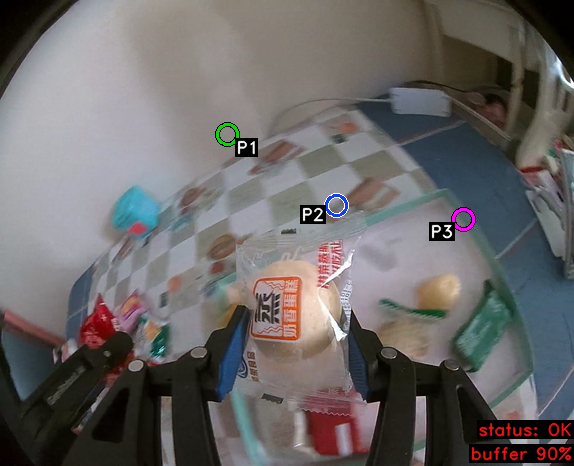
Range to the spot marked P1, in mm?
371 millimeters.
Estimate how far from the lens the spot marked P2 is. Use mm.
273 millimeters.
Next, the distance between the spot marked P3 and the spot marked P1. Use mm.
411 millimeters.
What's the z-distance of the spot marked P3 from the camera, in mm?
188 millimeters.
